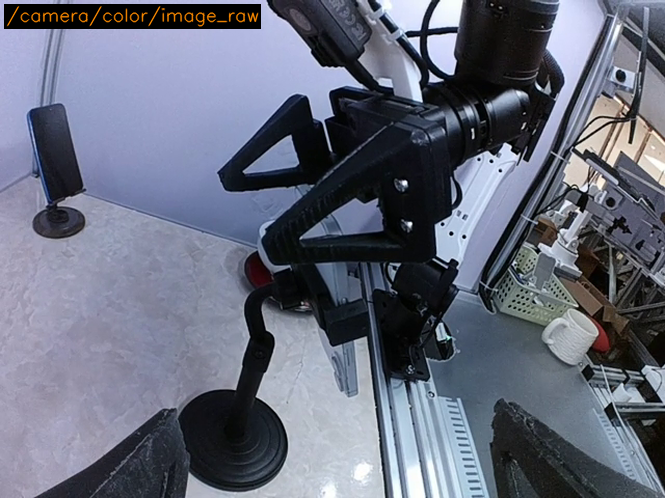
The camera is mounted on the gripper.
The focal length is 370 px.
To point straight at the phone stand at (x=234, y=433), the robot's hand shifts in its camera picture down.
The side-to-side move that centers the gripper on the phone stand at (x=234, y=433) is 9.4 centimeters left.
